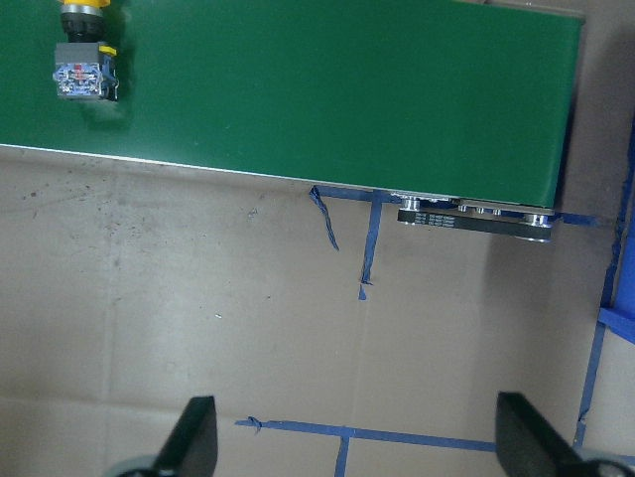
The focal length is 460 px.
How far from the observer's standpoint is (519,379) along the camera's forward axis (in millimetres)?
459

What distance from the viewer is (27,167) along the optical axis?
435 millimetres

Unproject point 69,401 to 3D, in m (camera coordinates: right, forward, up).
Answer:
(-0.251, 0.463, -0.164)

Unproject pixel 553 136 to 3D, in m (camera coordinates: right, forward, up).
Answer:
(0.185, 0.365, 0.081)

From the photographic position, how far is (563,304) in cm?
45.0

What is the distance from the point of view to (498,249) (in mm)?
444

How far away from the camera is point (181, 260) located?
1.463 ft

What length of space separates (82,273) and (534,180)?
0.42 metres

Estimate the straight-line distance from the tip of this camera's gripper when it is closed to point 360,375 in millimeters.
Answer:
310

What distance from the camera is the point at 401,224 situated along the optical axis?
44.1cm

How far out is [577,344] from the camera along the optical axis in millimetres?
455

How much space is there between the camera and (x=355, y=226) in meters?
0.44

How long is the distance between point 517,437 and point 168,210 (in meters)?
0.38

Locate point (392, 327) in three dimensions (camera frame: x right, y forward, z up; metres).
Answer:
(0.071, 0.453, -0.087)

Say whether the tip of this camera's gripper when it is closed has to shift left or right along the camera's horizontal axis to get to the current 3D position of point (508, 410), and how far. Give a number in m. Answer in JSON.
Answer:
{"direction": "right", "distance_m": 0.044}

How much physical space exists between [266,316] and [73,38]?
28.4 cm

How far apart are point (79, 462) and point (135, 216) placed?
0.26 m

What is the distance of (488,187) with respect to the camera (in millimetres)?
367

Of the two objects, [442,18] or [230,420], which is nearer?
[442,18]

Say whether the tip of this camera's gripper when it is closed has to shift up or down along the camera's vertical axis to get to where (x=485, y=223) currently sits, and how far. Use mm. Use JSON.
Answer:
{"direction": "up", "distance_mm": 70}

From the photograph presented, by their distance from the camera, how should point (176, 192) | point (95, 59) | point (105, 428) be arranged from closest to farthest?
point (95, 59), point (176, 192), point (105, 428)

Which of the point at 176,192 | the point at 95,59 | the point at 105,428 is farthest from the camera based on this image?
the point at 105,428

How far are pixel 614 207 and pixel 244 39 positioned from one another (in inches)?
14.60

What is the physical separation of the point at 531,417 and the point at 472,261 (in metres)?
0.33

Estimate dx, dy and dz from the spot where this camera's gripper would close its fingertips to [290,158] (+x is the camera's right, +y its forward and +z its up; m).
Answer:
(-0.035, 0.206, 0.121)

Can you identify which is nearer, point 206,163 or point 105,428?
point 206,163
